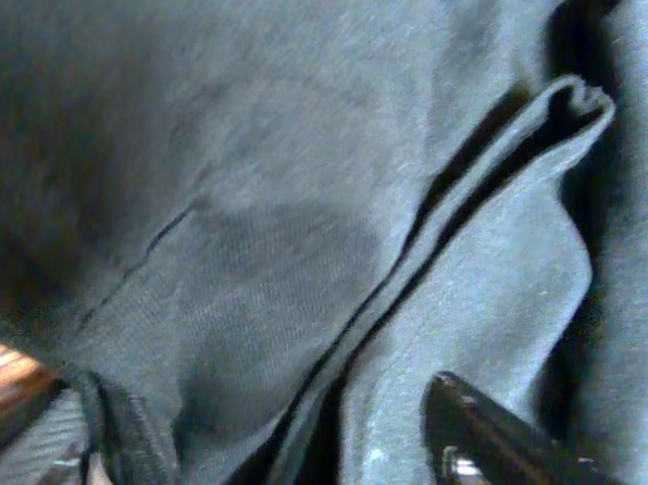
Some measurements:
How far forward must the end effector still travel before its fingertips draw level with the dark fabric @ (x=263, y=178)? Reply in plain English.

1.1 cm in the pointing direction.

Identify whether the end effector should move up or down in the wrist image to point at the dark fabric @ (x=263, y=178). Reply in plain English.

Needs to go up.

